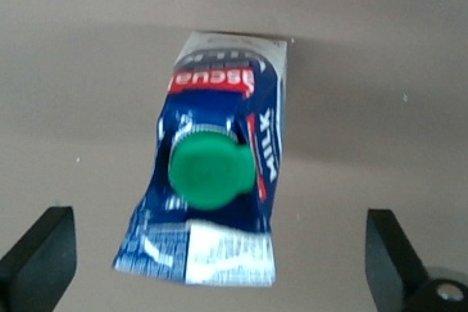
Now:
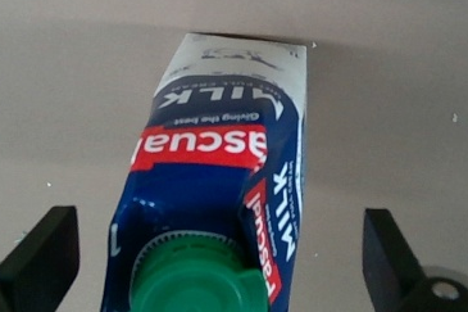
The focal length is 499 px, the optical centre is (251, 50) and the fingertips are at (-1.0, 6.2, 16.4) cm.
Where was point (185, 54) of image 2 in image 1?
[193, 42]
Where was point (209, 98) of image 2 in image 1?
[216, 58]
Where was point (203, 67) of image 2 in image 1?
[209, 44]
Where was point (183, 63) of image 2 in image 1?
[194, 45]
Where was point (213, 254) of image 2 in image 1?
[221, 138]
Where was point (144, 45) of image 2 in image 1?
[158, 42]
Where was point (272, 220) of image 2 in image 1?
[259, 147]
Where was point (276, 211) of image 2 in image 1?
[262, 142]
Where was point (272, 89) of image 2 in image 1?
[259, 56]
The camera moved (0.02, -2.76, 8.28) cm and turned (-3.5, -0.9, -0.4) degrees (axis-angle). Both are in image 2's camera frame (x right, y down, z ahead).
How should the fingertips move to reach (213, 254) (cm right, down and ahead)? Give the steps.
Same point in image 1: (221, 138)
Lens distortion: small
Corrected for the turn = (221, 138) rotated by (3.5, 0.9, 0.4) degrees = (229, 107)
Shift in y = 107 − 254 = -147 px
Pixels from centre = 107 − 50 = 57 px
Depth = (focal length × move down − pixels from centre × move ahead) ÷ shift = (499 × (-2.76) − 57 × 8.28) ÷ (-147) = (-1377.24 − 471.96) ÷ (-147) = -1849.2 ÷ (-147) = 12.6 cm
Right of the camera = (x − centre x) × depth ÷ focal length = (213 − 251) × 12.6 ÷ 499 = -1.0 cm
Down from the camera = (y − centre y) × depth ÷ focal length = (254 − 50) × 12.6 ÷ 499 = 5.2 cm
From the fingertips = (right, down, depth) − fingertips = (-1.0, 5.2, 12.6) − (-1.0, 6.2, 16.4) = (0.0, -1.0, -3.8) cm
Would the fingertips close on that exact spot? maybe
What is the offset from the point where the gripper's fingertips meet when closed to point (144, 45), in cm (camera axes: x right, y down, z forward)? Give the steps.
Same point in image 1: (158, 42)
Lens distortion: small
Corrected for the turn = (158, 42) rotated by (3.5, 0.9, 0.4) degrees = (166, 11)
Shift in y = 11 − 45 = -34 px
Pixels from centre = 11 − 50 = -39 px
Depth = (focal length × move down − pixels from centre × move ahead) ÷ shift = (499 × (-2.76) − (-39) × 8.28) ÷ (-34) = (-1377.24 − (-322.92)) ÷ (-34) = -1054.32 ÷ (-34) = 31.0 cm
Right of the camera = (x − centre x) × depth ÷ focal length = (144 − 251) × 31.0 ÷ 499 = -6.6 cm
Down from the camera = (y − centre y) × depth ÷ focal length = (45 − 50) × 31.0 ÷ 499 = -0.3 cm
From the fingertips = (right, down, depth) − fingertips = (-6.6, -0.3, 31.0) − (-1.0, 6.2, 16.4) = (-5.6, -6.5, 14.6) cm
Would the fingertips close on that exact spot? no
